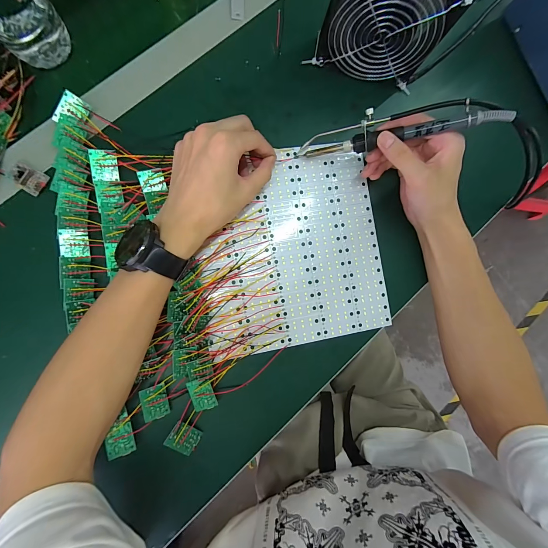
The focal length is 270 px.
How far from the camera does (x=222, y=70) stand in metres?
0.328

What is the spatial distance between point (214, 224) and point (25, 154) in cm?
23.4

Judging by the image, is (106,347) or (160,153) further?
(160,153)

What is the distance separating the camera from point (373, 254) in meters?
0.346

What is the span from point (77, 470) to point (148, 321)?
0.141 metres

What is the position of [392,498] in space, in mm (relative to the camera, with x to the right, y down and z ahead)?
(135, 254, 307)

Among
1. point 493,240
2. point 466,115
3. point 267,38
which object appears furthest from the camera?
point 493,240

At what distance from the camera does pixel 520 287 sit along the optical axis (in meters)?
1.188

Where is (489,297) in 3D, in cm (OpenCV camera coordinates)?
(24.6, 2.7, 30.9)

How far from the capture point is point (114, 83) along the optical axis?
315mm

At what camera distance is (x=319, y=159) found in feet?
1.109

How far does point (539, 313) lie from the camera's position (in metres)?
1.261

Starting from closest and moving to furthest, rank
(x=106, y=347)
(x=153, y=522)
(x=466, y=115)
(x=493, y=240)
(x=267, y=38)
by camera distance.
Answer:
(x=106, y=347) < (x=466, y=115) < (x=153, y=522) < (x=267, y=38) < (x=493, y=240)

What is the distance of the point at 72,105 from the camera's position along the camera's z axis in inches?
11.44

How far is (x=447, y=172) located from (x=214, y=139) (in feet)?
0.796

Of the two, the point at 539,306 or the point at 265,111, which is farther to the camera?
the point at 539,306

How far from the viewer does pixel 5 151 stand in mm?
291

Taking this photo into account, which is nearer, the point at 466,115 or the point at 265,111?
the point at 466,115

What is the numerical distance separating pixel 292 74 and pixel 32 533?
50.2 cm

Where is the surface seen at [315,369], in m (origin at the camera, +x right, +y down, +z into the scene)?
(0.053, 0.123, 0.349)

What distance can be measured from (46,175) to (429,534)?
1.757 feet

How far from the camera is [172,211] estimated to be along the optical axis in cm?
25.2

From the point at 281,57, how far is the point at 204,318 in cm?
33.2
